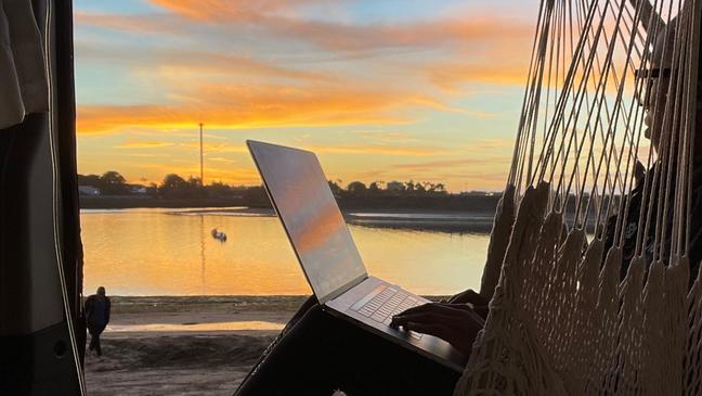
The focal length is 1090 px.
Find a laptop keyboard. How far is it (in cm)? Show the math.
Position in the image: (387, 305)
Edge pixels: (351, 306), (426, 303)
Apparent span = sqrt((426 - 351)**2 + (306 - 303)**2) = 75 px
Physical span ~ 10.5 cm
Distance from the camera = focal length * physical span / apparent span = 1090 * 10.5 / 75 = 152.6 cm
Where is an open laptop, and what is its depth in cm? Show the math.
Position in the image: (336, 251)
Edge pixels: (251, 140), (455, 368)
Apparent span = sqrt((455 - 251)**2 + (368 - 140)**2) = 306 px
Physical span ~ 43.6 cm
Distance from the camera = focal length * physical span / apparent span = 1090 * 43.6 / 306 = 155.3 cm
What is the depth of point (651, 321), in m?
1.410
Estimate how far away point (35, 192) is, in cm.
135.7
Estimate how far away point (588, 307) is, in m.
1.404
